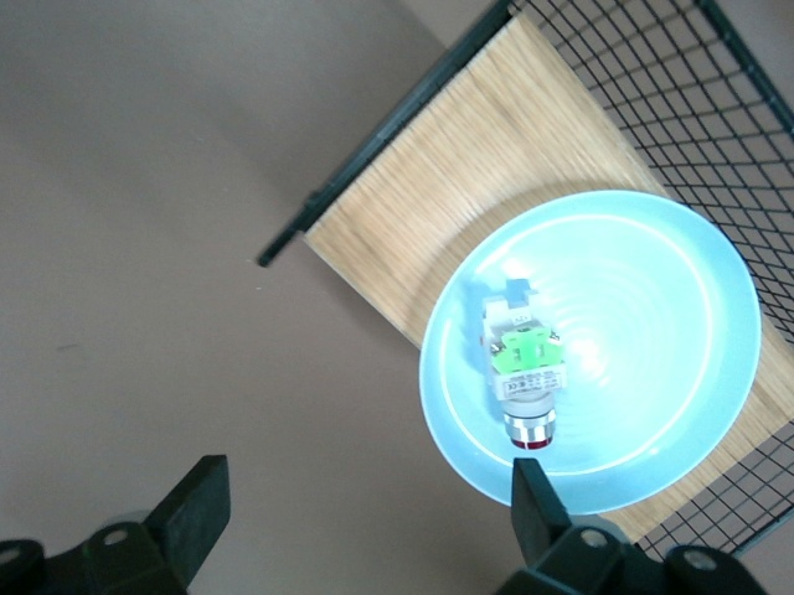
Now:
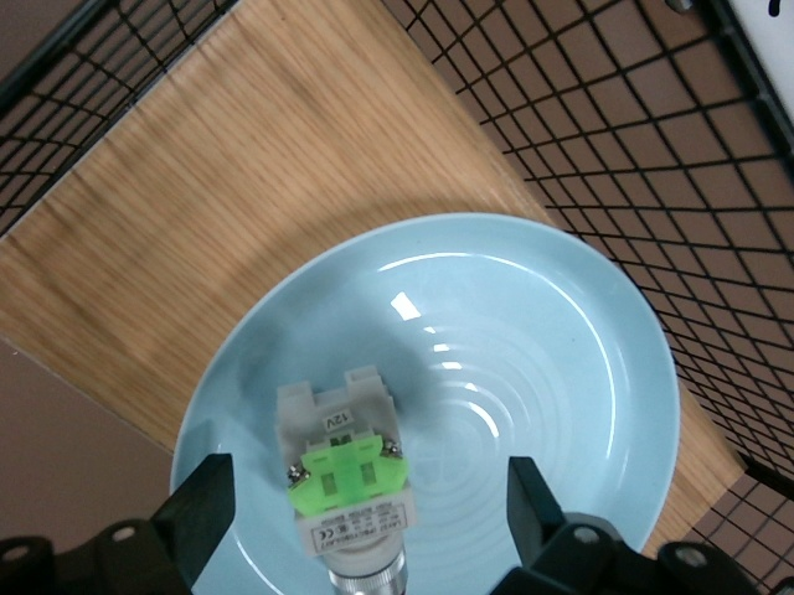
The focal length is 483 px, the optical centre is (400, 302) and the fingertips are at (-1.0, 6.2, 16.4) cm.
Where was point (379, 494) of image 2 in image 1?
[545, 365]
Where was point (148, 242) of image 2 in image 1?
[409, 208]
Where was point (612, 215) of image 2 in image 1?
[713, 191]
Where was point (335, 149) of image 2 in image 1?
[523, 149]
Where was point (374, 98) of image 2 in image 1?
[549, 115]
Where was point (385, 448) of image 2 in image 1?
[551, 336]
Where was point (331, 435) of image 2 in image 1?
[517, 327]
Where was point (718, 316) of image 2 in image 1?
[788, 260]
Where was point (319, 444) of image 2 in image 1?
[511, 331]
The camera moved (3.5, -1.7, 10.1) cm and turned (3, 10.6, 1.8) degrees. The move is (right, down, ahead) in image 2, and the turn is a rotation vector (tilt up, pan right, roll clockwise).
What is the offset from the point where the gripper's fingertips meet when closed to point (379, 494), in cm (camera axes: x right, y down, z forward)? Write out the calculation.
In image 1: (545, 365)
Lens distortion: small
Corrected for the turn = (545, 365) rotated by (-3, -10.6, -1.8) degrees = (455, 385)
Parallax in y = 385 - 494 = -109 px
Pixels from centre = 385 - 302 = 83 px
Depth = (focal length · move down - pixels from centre · move ahead) / parallax = (483 · (-1.7) - 83 · 10.1) / (-109) = (-821.1 - 838.3) / (-109) = -1659.4 / (-109) = 15.2 cm
Right of the camera = (x - centre x) · depth / focal length = (379 - 400) · 15.2 / 483 = -0.7 cm
Down from the camera = (y - centre y) · depth / focal length = (494 - 302) · 15.2 / 483 = 6.0 cm
From the fingertips = (right, down, depth) - fingertips = (-0.7, 6.0, 15.2) - (-1.0, 6.2, 16.4) = (0.3, -0.2, -1.2) cm
Between the fingers? yes
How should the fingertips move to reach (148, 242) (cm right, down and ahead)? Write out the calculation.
In image 1: (409, 208)
Lens distortion: small
Corrected for the turn = (409, 208) rotated by (-3, -10.6, -1.8) degrees = (317, 234)
Parallax in x = 317 - 148 = 169 px
Pixels from centre = 317 - 400 = -83 px
Depth = (focal length · move right - pixels from centre · move ahead) / parallax = (483 · 3.5 - (-83) · 10.1) / 169 = (1690.5 - (-838.3)) / 169 = 2528.8 / 169 = 15.0 cm
Right of the camera = (x - centre x) · depth / focal length = (148 - 400) · 15.0 / 483 = -7.8 cm
Down from the camera = (y - centre y) · depth / focal length = (242 - 302) · 15.0 / 483 = -1.9 cm
From the fingertips = (right, down, depth) - fingertips = (-7.8, -1.9, 15.0) - (-1.0, 6.2, 16.4) = (-6.8, -8.1, -1.4) cm
Between the fingers? no
